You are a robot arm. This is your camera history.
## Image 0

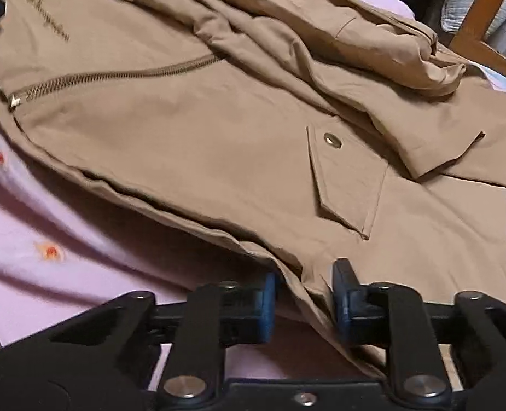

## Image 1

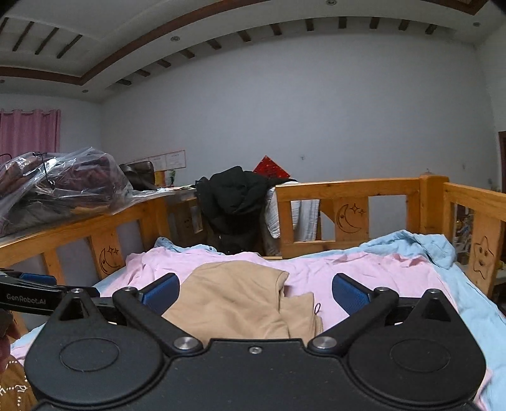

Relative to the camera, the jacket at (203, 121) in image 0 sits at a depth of 0.263 m.
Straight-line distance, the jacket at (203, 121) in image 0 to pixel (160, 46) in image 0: 0.097 m.
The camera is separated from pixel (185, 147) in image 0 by 0.238 m.
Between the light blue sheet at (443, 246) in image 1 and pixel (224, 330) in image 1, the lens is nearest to pixel (224, 330) in image 1.
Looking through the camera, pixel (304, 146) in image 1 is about 2.339 m away.
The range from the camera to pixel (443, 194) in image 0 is 0.273 m.
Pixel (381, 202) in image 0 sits 0.252 m from the camera.
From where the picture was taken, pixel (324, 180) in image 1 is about 2.347 m away.
